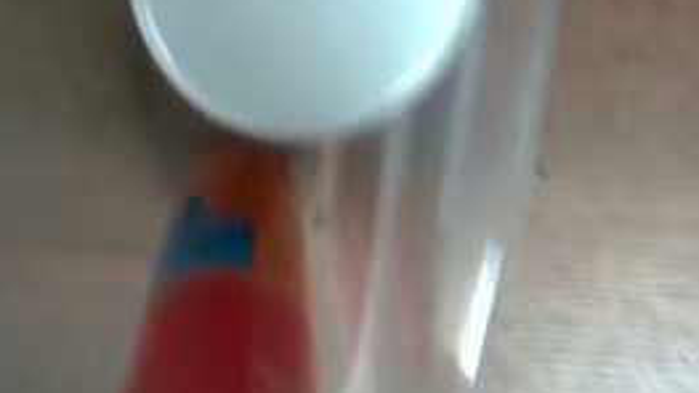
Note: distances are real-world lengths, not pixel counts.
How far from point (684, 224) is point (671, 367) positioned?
37 millimetres

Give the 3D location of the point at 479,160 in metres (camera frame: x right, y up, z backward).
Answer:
(0.028, 0.008, -0.201)

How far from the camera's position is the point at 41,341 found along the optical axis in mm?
206

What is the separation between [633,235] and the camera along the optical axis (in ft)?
0.691

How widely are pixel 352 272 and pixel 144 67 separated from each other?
0.224 ft

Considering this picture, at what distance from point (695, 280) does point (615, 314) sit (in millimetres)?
20

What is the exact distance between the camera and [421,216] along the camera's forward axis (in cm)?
20.4

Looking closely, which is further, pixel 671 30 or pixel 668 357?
pixel 668 357

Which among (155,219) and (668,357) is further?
(668,357)

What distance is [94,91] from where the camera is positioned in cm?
18.9

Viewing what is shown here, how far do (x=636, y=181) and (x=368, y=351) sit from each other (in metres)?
0.073

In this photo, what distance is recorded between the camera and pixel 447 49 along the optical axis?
3.20 inches

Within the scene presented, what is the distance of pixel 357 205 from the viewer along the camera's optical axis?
20.2 centimetres

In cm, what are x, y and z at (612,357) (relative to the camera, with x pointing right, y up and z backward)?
(6.2, -3.9, -22.0)

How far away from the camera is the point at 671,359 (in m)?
0.221

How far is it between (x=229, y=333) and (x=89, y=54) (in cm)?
10.1

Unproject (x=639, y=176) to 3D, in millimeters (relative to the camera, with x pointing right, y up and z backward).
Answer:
(64, 4, -206)

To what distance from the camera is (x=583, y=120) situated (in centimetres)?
20.1

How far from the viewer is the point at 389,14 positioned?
78 millimetres

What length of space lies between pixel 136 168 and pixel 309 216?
0.042m

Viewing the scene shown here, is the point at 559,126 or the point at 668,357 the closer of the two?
the point at 559,126
